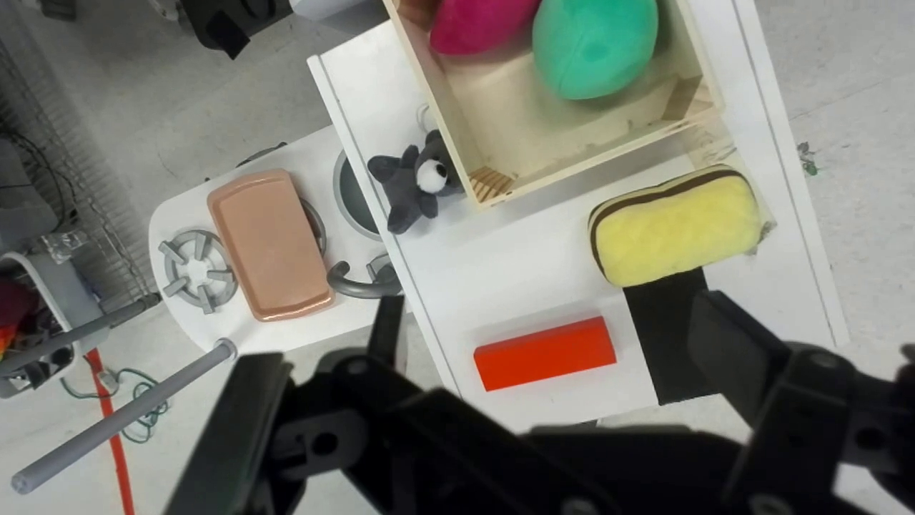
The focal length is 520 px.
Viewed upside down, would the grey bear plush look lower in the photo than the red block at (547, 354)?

Yes

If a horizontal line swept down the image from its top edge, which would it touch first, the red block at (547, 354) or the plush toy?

The plush toy

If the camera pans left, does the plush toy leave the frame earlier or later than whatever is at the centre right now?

Earlier

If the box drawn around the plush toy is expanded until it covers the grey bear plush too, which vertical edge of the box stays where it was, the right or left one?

Right

